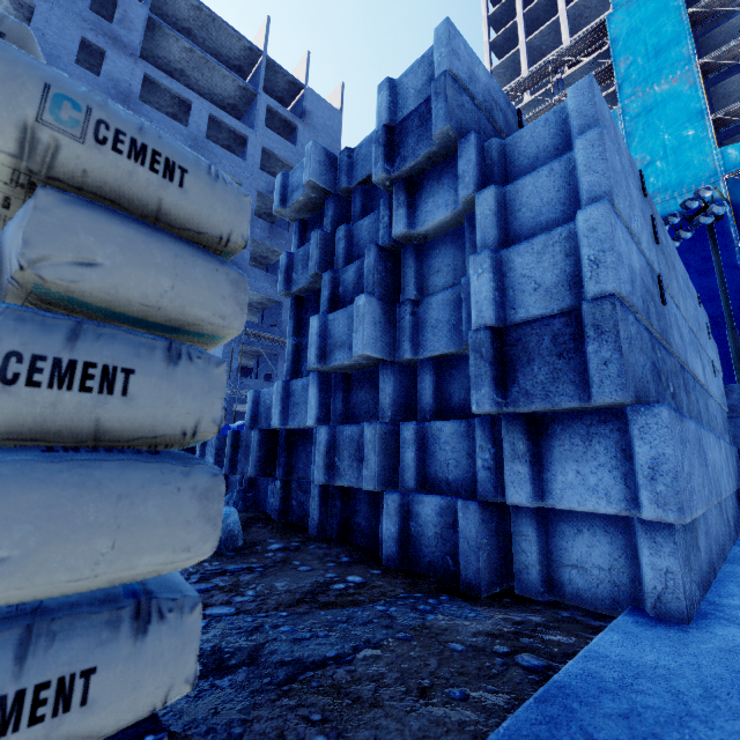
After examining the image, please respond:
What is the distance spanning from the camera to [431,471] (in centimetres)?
197

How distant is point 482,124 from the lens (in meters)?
2.26

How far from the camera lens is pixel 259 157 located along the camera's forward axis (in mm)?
28156

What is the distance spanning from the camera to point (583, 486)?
141 cm

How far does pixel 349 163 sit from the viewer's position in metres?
3.00

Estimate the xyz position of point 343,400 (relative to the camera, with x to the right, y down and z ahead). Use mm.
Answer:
(-181, 213, 2568)

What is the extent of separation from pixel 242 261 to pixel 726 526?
89.9 feet

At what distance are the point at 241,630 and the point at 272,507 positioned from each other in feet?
5.95

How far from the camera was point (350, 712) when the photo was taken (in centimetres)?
83

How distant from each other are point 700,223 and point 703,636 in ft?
66.1

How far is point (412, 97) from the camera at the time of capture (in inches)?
91.3

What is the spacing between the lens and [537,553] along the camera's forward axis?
157 cm

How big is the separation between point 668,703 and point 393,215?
233 cm

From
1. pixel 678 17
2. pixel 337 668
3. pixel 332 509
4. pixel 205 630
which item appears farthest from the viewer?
pixel 678 17

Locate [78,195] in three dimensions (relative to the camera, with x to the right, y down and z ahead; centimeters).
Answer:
(-46, -27, 58)

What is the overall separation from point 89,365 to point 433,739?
0.95 m

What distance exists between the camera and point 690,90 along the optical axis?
22.1 meters

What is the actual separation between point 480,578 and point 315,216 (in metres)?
2.98

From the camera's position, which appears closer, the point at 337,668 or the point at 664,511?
the point at 337,668

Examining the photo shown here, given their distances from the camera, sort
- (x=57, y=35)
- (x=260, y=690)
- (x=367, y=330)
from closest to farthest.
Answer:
(x=260, y=690)
(x=367, y=330)
(x=57, y=35)

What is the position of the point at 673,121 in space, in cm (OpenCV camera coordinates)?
(1841, -1504, 2244)

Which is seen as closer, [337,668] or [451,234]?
[337,668]

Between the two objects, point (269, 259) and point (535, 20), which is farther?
point (535, 20)
